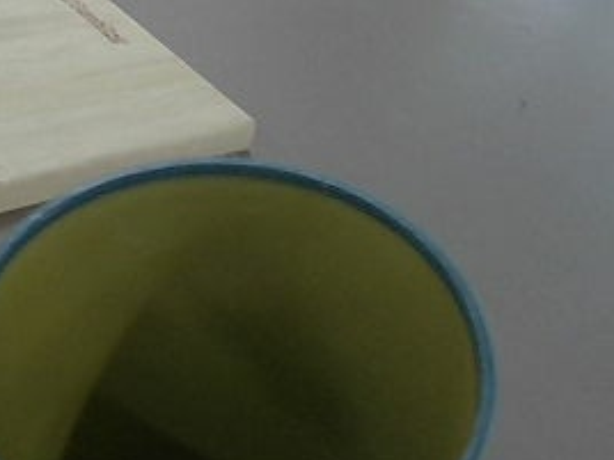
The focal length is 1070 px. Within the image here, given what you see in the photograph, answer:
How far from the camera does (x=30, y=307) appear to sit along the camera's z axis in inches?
6.67

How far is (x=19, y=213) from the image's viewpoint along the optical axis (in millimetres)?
434

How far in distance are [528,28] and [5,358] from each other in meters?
0.628

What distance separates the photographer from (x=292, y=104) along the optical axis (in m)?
0.573

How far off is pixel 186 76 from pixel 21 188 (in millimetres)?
132

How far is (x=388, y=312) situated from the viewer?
17.2 centimetres

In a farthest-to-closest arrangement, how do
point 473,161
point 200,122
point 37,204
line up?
point 473,161, point 200,122, point 37,204

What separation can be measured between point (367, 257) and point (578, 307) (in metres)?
0.343

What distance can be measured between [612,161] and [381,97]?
12.9cm

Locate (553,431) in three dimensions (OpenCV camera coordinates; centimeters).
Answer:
(9.1, 7.5, 42.2)

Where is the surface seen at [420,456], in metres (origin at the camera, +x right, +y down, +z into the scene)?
(0.017, 0.035, 0.173)

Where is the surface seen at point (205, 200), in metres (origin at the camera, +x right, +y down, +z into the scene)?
(-0.017, -0.005, 0.175)

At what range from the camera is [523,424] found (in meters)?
0.421

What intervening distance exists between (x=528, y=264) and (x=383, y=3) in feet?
0.887

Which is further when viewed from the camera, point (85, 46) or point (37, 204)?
point (85, 46)

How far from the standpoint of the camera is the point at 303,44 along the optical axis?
2.087 ft

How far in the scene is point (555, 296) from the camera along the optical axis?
0.496m

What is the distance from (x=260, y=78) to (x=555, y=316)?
0.677ft

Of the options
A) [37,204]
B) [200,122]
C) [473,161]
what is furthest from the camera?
[473,161]

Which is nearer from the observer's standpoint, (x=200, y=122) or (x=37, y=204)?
(x=37, y=204)

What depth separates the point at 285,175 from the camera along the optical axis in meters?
0.168

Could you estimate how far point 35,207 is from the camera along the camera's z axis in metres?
0.442
